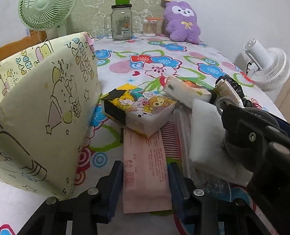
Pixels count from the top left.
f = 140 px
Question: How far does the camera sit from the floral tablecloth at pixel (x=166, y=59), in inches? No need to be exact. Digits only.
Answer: 12

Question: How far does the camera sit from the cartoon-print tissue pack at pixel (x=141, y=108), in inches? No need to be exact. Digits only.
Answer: 6

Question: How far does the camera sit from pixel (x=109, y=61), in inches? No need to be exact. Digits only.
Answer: 12

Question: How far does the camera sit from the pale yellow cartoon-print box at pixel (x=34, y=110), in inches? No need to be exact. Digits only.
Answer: 2

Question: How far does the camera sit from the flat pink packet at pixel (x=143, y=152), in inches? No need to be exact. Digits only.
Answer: 5

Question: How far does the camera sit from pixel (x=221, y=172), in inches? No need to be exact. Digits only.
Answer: 4

